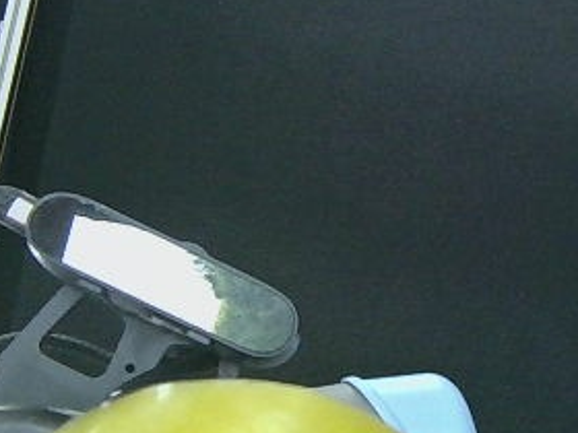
The estimated depth of point column 446, row 75 from the camera is 1.39 m.
From the lens, point column 477, row 238 is about 1.36 m away.
The segment joining point column 446, row 75 and point column 351, row 328 has a length of 0.40 m.
Point column 351, row 328 sits 1.36 m from the camera.
The distance from the camera to point column 374, row 58 is 1.39 m.
Of point column 197, row 429 and point column 83, row 17, the more distant from the viewpoint is point column 83, row 17.
Looking through the camera, point column 453, row 174 is about 1.37 m away.
The distance from point column 453, row 174 to point column 197, row 429 is 1.28 m.
